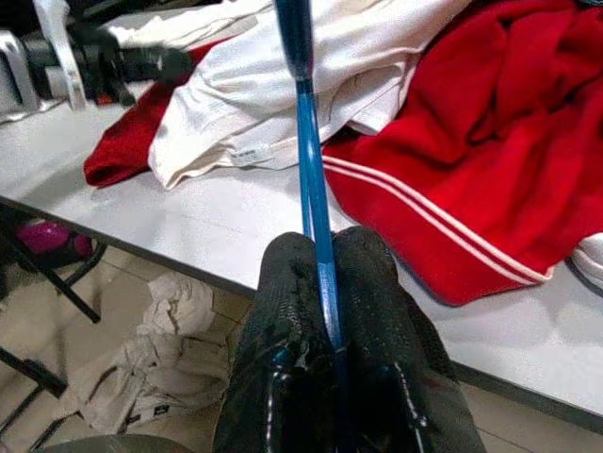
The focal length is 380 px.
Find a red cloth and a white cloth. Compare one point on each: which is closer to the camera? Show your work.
Red cloth: at (120, 156), depth ≈ 36.1 cm
White cloth: at (231, 117), depth ≈ 30.7 cm
Depths: 30.7 < 36.1
Closer to the camera: white cloth
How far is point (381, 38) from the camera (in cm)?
25.8
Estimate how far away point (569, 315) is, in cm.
17.9
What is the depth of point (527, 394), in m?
0.164
